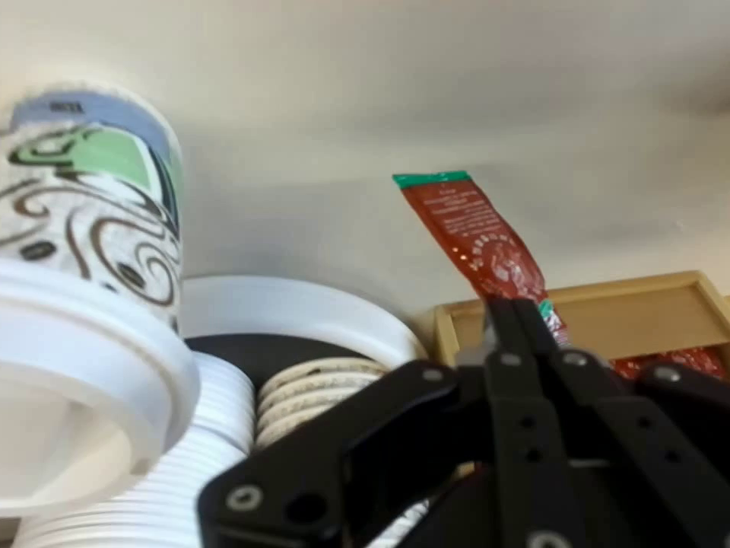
- Quick one: depth of pixel (537, 186)?
(A) 17.6 centimetres (B) 26.1 centimetres
- (B)
- depth from camera for pixel (242, 318)
(A) 17.4 centimetres (B) 25.9 centimetres
- (B)
- i need the depth for pixel (237, 230)
(A) 26.2 centimetres (B) 13.7 centimetres
- (A)
- How far is pixel (654, 292) from where the picture was taken?
(A) 16.7 centimetres (B) 8.9 centimetres (C) 4.7 centimetres (D) 31.4 centimetres
- (D)
- What is the distance between the camera and pixel (176, 176)?
(A) 21.0 centimetres (B) 13.8 centimetres
- (A)
- How far is pixel (212, 37) from where the picture was taken?
(A) 64.0 centimetres (B) 19.8 centimetres (C) 43.3 centimetres (D) 29.3 centimetres
- (B)
